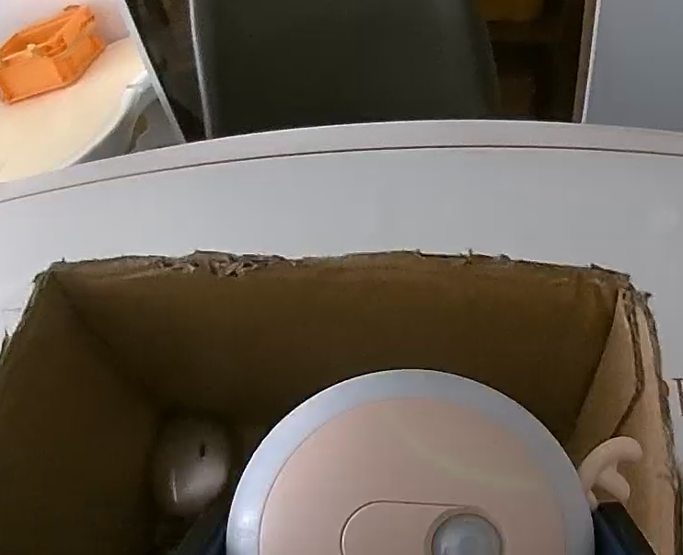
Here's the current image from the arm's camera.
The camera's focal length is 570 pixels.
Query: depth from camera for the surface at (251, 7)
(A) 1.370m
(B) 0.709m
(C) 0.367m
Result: B
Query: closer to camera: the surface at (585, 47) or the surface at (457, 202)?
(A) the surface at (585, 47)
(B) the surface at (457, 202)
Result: B
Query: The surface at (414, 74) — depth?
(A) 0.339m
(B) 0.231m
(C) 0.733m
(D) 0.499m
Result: C
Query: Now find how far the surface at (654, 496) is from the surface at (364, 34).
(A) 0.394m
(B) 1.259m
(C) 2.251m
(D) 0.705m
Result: D
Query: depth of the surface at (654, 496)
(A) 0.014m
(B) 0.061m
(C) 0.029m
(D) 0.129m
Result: D
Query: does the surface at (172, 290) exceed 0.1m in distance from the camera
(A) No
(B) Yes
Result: B
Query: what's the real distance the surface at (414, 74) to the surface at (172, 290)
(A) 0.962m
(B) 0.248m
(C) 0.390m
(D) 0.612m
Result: D
